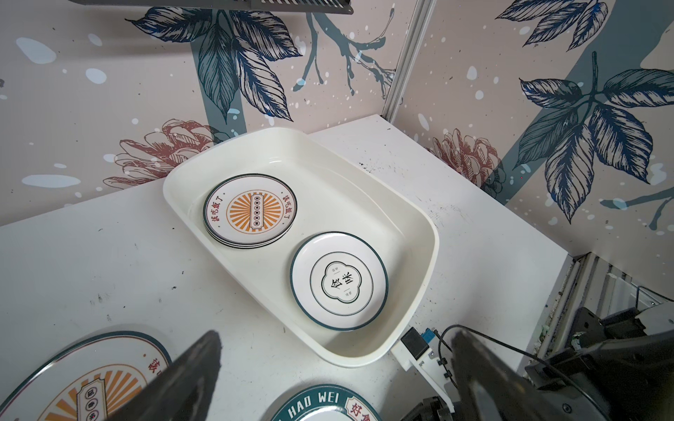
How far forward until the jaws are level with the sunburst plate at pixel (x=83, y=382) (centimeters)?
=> 11.5 centimeters.
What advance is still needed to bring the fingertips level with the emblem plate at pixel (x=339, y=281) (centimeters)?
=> 27.5 centimeters.
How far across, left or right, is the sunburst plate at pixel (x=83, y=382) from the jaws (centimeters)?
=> 31.3 centimeters left.
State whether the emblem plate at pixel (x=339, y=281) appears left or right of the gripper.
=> Right.
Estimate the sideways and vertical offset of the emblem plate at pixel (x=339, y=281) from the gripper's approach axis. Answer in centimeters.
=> 1.2 centimeters right; 22.8 centimeters down.
